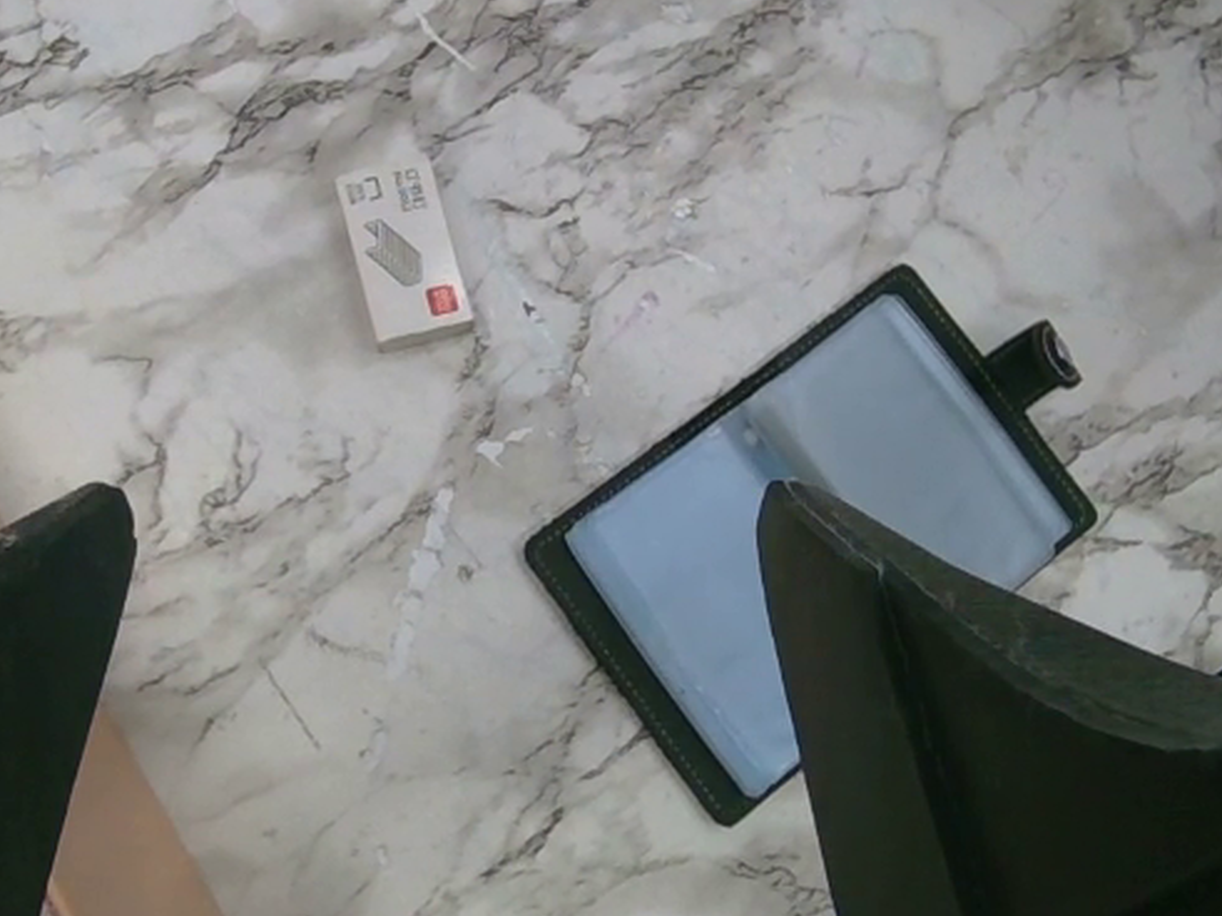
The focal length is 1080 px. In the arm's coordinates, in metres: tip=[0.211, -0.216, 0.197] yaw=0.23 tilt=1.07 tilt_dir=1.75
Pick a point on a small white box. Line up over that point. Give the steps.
Small white box: at (401, 245)
Going straight down, the gripper lands at: (427, 552)
Gap right in the image ~ -0.009 m
Gap up in the image ~ 0.090 m
Image right, in the arm's axes = (cos(yaw), sin(yaw)) = (cos(0.23), sin(0.23)) = (0.974, 0.228)
Image up, in the arm's axes = (-sin(yaw), cos(yaw)) = (-0.228, 0.974)
Move = gap right * image right + gap up * image up = -0.009 * (0.974, 0.228) + 0.090 * (-0.228, 0.974) = (-0.029, 0.086) m
Goal = tip + move = (0.211, -0.216) + (-0.029, 0.086) = (0.182, -0.130) m
Distance to move = sqrt((-0.029)**2 + 0.086**2) = 0.091 m
Lined up before moving (within 0.02 m)? 0.091 >= 0.02, so no
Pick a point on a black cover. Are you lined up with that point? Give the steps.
Black cover: at (1031, 357)
Going straight down, the gripper lands at: (427, 552)
Gap right in the image ~ 0.194 m
Gap up in the image ~ 0.059 m
Image right, in the arm's axes = (cos(yaw), sin(yaw)) = (cos(0.23), sin(0.23)) = (0.974, 0.228)
Image up, in the arm's axes = (-sin(yaw), cos(yaw)) = (-0.228, 0.974)
Move = gap right * image right + gap up * image up = 0.194 * (0.974, 0.228) + 0.059 * (-0.228, 0.974) = (0.176, 0.102) m
Goal = tip + move = (0.211, -0.216) + (0.176, 0.102) = (0.387, -0.114) m
Distance to move = sqrt(0.176**2 + 0.102**2) = 0.203 m
Lined up (within 0.02 m)? 0.203 >= 0.02, so no
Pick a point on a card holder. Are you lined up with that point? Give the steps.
Card holder: at (760, 439)
Going straight down, the gripper lands at: (427, 552)
Gap right in the image ~ 0.102 m
Gap up in the image ~ 0.034 m
Image right, in the arm's axes = (cos(yaw), sin(yaw)) = (cos(0.23), sin(0.23)) = (0.974, 0.228)
Image up, in the arm's axes = (-sin(yaw), cos(yaw)) = (-0.228, 0.974)
Move = gap right * image right + gap up * image up = 0.102 * (0.974, 0.228) + 0.034 * (-0.228, 0.974) = (0.092, 0.056) m
Goal = tip + move = (0.211, -0.216) + (0.092, 0.056) = (0.303, -0.160) m
Distance to move = sqrt(0.092**2 + 0.056**2) = 0.108 m
Lined up (within 0.02 m)? 0.108 >= 0.02, so no
